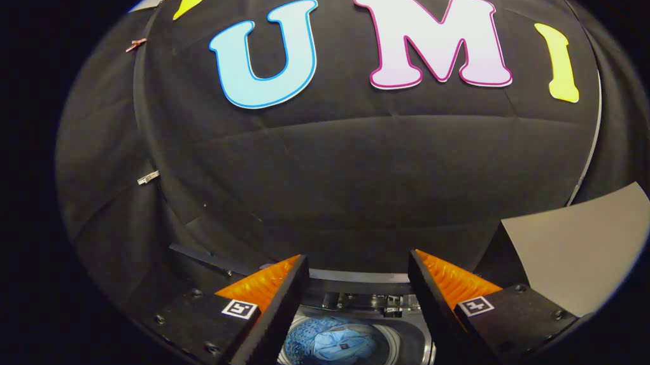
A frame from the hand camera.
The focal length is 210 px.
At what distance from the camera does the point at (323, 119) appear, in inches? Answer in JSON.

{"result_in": 18.7}

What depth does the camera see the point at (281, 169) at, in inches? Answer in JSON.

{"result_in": 22.8}

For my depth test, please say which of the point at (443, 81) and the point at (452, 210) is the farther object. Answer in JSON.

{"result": "point at (452, 210)"}

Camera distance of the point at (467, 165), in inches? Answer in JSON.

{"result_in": 17.0}

